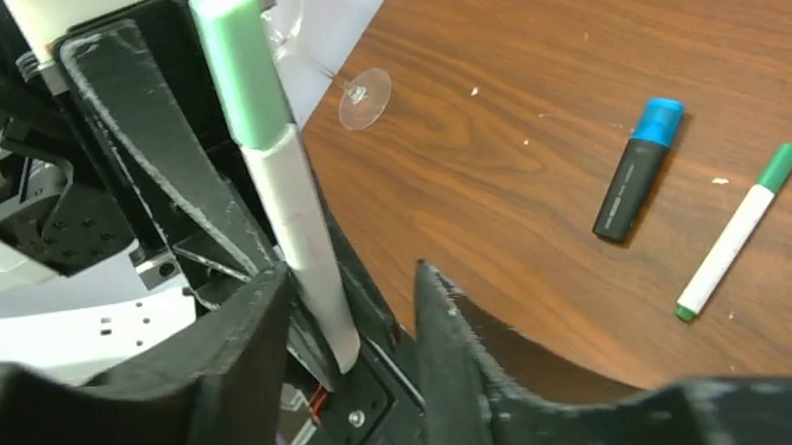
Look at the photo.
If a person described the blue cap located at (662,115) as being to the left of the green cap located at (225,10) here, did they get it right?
no
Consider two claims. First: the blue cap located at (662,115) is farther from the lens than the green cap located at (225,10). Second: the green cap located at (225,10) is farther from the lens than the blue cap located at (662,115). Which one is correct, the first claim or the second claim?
the first claim
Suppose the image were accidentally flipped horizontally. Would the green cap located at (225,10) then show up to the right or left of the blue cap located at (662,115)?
right
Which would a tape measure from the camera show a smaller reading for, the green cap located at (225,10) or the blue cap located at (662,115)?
the green cap
